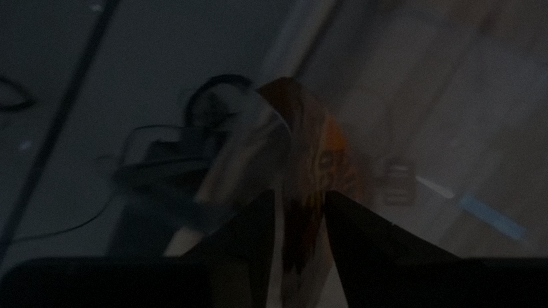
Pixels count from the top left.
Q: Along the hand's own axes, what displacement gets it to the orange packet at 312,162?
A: right: 0.2 cm, up: 2.3 cm, back: 1.4 cm
